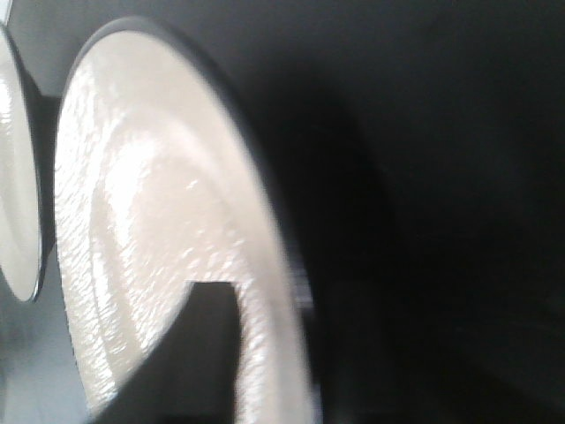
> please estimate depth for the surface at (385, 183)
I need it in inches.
5.6 inches
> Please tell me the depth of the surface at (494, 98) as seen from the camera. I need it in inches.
4.5 inches
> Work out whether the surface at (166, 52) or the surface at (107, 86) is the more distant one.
the surface at (107, 86)
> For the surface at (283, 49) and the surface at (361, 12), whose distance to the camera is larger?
the surface at (283, 49)
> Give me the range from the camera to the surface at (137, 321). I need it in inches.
9.0 inches
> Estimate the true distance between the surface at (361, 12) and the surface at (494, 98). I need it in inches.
2.1 inches
